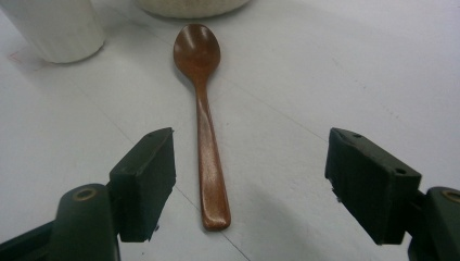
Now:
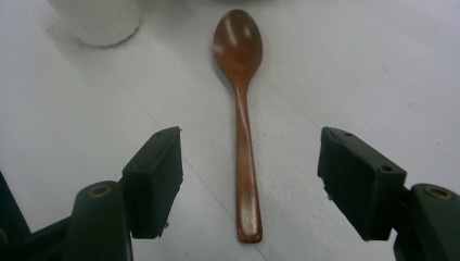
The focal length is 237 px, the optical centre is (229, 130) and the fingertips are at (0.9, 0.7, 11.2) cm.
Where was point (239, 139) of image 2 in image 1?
[201, 128]
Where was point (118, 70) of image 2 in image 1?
[79, 82]
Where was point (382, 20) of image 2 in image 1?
[326, 28]
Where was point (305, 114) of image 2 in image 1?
[267, 103]
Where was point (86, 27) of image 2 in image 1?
[47, 42]
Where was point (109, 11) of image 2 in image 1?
[70, 25]
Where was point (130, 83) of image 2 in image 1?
[91, 92]
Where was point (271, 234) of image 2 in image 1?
[242, 220]
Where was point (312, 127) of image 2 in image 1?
[275, 113]
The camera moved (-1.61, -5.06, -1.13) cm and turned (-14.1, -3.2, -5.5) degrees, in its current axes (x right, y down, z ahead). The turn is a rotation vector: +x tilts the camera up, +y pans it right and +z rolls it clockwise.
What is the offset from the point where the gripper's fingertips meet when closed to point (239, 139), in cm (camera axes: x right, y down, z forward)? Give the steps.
Same point in image 1: (201, 128)
Lens distortion: small
Corrected for the turn = (201, 128) rotated by (14.1, 3.2, 5.5) degrees = (217, 66)
Disparity in y = 66 - 139 = -73 px
Pixels from centre = 66 - 130 = -64 px
Depth = (focal length · move down - pixels from centre · move ahead) / disparity = (237 · (-5.06) - (-64) · (-1.13)) / (-73) = (-1199.22 - 72.32) / (-73) = -1271.54 / (-73) = 17.4 cm
Right of the camera = (x - centre x) · depth / focal length = (239 - 229) · 17.4 / 237 = 0.7 cm
Down from the camera = (y - centre y) · depth / focal length = (139 - 130) · 17.4 / 237 = 0.7 cm
Offset = (right, down, depth) - fingertips = (0.7, 0.7, 17.4) - (0.9, 0.7, 11.2) = (-0.2, 0.0, 6.2) cm
Is that point where the fingertips would close? no
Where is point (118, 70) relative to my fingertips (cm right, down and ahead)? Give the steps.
Same point in image 1: (79, 82)
Lens distortion: small
Corrected for the turn = (79, 82) rotated by (14.1, 3.2, 5.5) degrees = (93, 5)
Disparity in y = 5 - 70 = -65 px
Pixels from centre = 5 - 130 = -125 px
Depth = (focal length · move down - pixels from centre · move ahead) / disparity = (237 · (-5.06) - (-125) · (-1.13)) / (-65) = (-1199.22 - 141.25) / (-65) = -1340.47 / (-65) = 20.6 cm
Right of the camera = (x - centre x) · depth / focal length = (118 - 229) · 20.6 / 237 = -9.6 cm
Down from the camera = (y - centre y) · depth / focal length = (70 - 130) · 20.6 / 237 = -5.2 cm
Offset = (right, down, depth) - fingertips = (-9.6, -5.2, 20.6) - (0.9, 0.7, 11.2) = (-10.5, -5.9, 9.4) cm
Is that point where the fingertips would close? no
